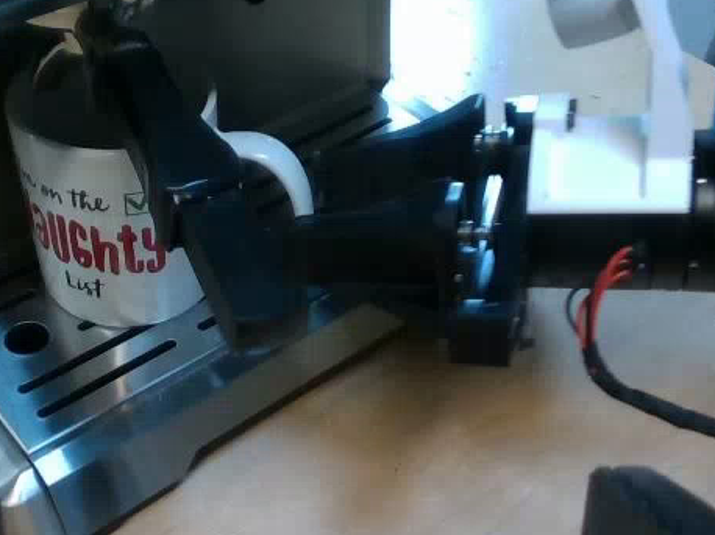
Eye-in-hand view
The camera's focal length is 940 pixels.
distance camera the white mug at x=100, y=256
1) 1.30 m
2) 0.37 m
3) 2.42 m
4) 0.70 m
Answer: 2)
